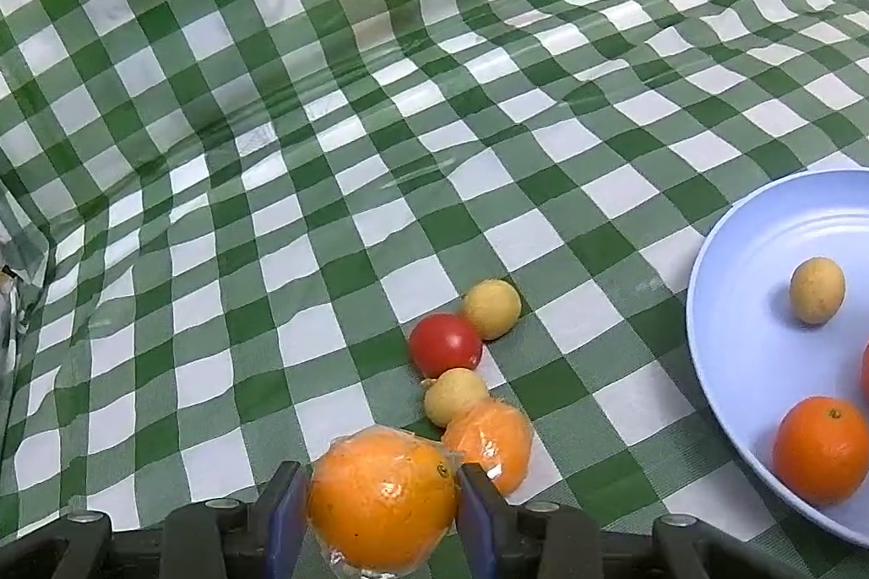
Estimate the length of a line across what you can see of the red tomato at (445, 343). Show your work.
Physical size ≈ 3.2 cm
Edges: (409, 352), (478, 335)
Size in pixels = √((478 − 409)² + (352 − 335)²) = 71 px
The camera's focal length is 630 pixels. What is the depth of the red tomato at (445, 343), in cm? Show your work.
Distance from the camera = focal length × physical size / size in pixels = 630 × 3.2 / 71 = 28.4 cm
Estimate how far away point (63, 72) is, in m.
0.44
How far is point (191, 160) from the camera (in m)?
0.51
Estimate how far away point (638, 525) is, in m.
0.21
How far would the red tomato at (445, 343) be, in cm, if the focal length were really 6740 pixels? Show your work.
Distance from the camera = focal length × physical size / size in pixels = 6740 × 3.2 / 71 = 303.8 cm
